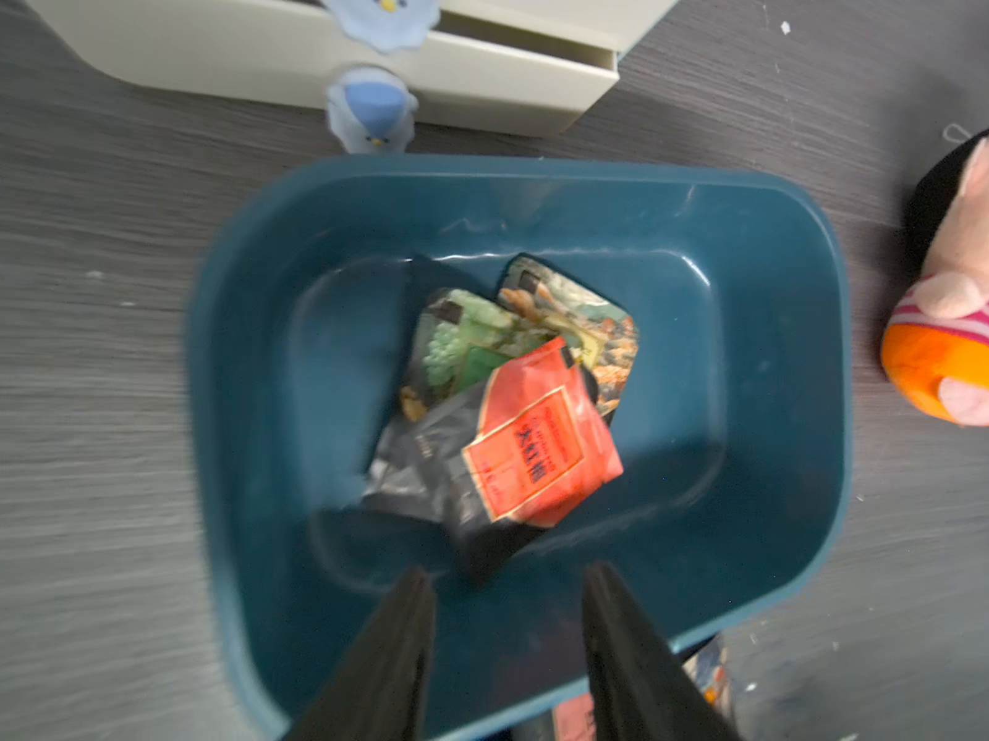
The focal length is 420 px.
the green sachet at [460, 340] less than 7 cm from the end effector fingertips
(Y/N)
N

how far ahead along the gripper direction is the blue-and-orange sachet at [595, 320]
12.3 cm

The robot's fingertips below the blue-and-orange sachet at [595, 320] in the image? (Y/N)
Y

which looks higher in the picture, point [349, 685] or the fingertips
the fingertips

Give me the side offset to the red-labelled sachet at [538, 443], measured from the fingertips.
right: 1.6 cm

